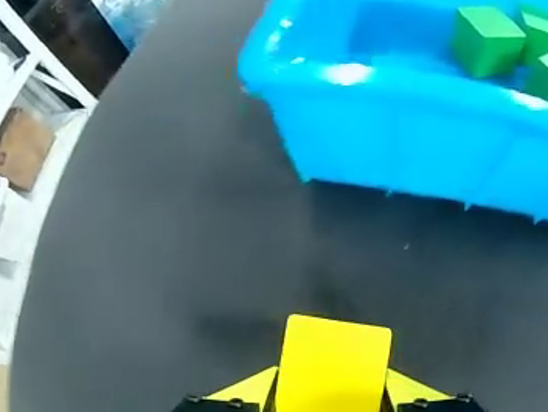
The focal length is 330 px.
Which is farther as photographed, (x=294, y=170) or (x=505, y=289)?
(x=294, y=170)

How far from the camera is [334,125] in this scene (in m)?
0.101

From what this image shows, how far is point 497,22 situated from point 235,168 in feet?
0.527

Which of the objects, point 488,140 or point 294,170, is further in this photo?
point 294,170

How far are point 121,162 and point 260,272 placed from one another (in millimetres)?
123

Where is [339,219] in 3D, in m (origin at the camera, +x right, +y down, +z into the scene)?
(0.029, 0.006, 0.142)

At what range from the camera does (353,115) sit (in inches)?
3.69

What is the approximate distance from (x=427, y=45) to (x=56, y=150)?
1.493 m

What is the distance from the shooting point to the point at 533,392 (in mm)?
87

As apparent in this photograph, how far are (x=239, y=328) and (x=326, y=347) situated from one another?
2.26 inches

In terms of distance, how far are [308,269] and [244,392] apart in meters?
0.064

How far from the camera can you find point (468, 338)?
10.7 centimetres

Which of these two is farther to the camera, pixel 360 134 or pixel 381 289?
pixel 381 289

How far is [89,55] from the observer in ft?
3.970

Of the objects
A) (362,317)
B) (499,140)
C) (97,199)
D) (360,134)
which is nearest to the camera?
(499,140)

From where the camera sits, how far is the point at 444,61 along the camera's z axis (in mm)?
157

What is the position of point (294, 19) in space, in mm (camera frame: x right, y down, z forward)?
(4, -62, 96)

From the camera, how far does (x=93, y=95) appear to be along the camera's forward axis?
51.59 inches

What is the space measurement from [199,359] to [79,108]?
155.7 cm

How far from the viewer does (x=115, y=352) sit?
147 millimetres

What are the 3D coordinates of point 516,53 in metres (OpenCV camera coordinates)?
(0.124, -0.089, 0.127)

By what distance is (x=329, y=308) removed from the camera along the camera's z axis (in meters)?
0.128

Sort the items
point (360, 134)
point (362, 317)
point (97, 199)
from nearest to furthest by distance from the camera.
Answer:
point (360, 134), point (362, 317), point (97, 199)
